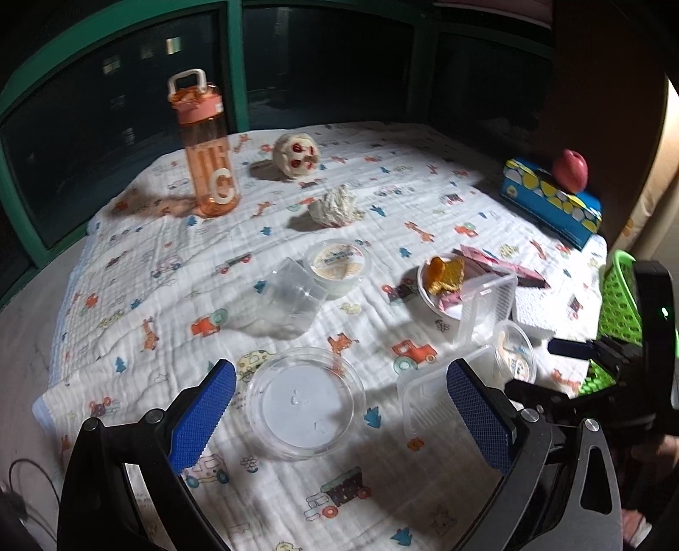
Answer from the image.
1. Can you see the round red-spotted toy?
yes
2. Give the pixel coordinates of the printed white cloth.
[127, 263]
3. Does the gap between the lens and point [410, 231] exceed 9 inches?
yes
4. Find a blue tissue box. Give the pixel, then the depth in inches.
[551, 203], 14 inches
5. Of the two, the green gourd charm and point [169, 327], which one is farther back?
no green gourd charm in this image
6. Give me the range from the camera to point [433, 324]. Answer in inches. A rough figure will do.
10
